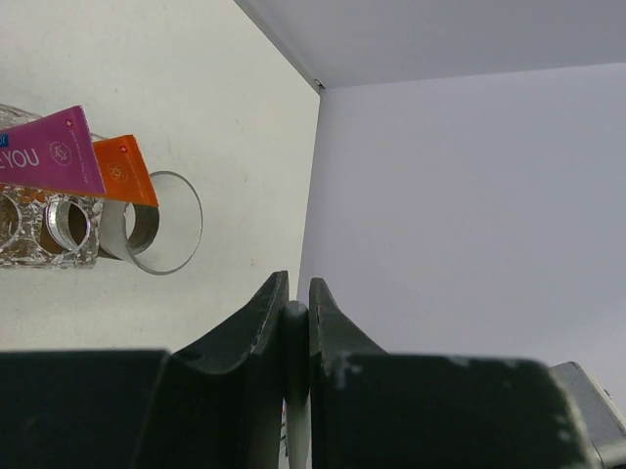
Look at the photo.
In three-dimensional space, how far apart are the surface at (91, 105) and the surface at (389, 28)? (Unit: m) Roughly is fine. -> 0.50
Is the surface at (91, 105) in excess of 0.85 meters from the lens? -> No.
Tell me the distance from the viewpoint to the surface at (389, 28). (Unit: m) Roughly is fine. -> 0.65
The surface at (38, 151) is how far from the camera? (Unit: m) Roughly is fine. -> 0.21
The surface at (612, 149) is how far from the camera? (Unit: m) Roughly is fine. -> 0.64
Which of the surface at (267, 56) and the surface at (372, 191) is at the greater distance from the camera? -> surface at (372, 191)
Measure how far the surface at (348, 20) and the surface at (267, 56) are from each other. (Unit: m) Roughly is fine. -> 0.15
